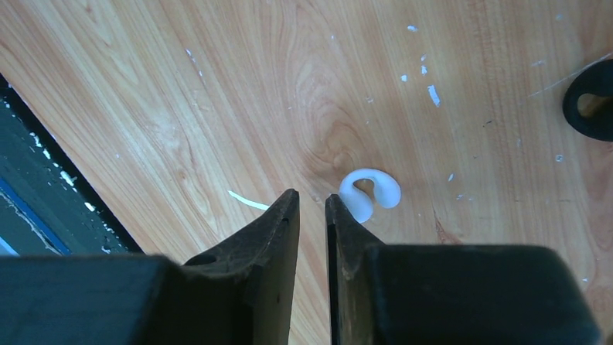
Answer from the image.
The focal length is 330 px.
range to the small white curved earbud located at (388, 193) from gripper tips (centimetres): 4
distance camera to the black earbud located at (611, 111) (centimetres): 11
